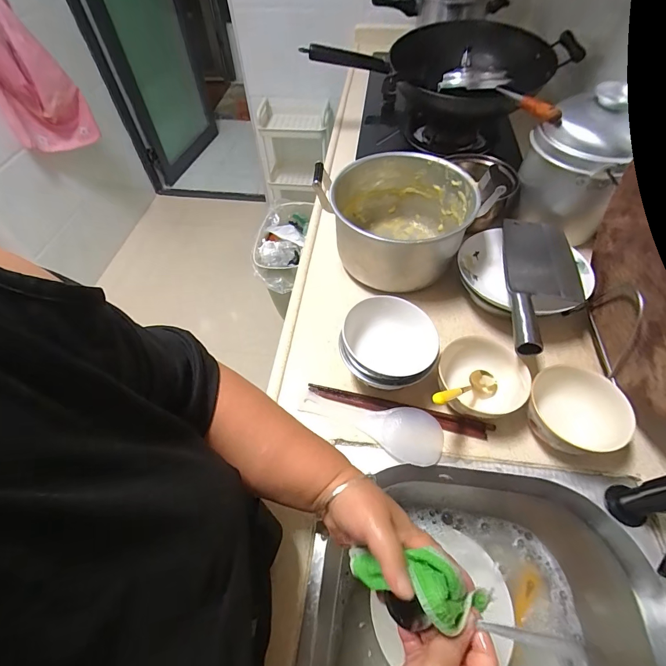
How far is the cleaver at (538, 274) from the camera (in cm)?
53.8
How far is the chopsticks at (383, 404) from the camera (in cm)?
49.3
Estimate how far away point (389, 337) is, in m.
0.46
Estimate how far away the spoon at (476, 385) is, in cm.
45.1
